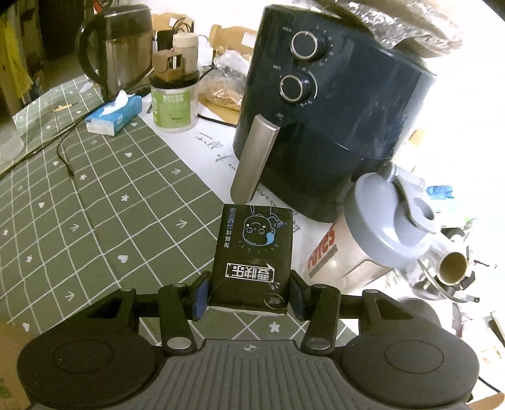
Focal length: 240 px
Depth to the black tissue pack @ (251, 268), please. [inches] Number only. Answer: 5.4
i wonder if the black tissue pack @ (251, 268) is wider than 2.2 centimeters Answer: Yes.
